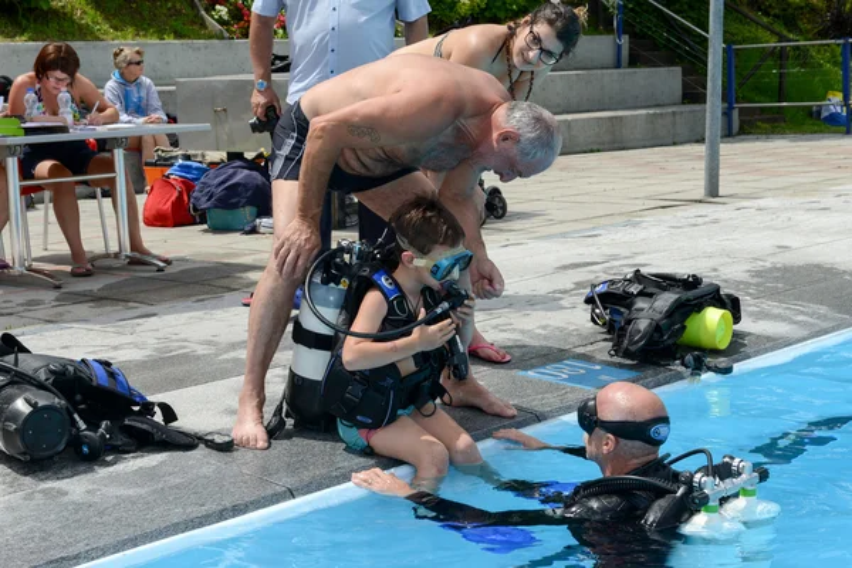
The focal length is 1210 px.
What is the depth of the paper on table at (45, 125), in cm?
818.0
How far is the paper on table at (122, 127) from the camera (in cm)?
868.8
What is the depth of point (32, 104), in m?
8.891
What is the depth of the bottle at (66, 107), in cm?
874.2
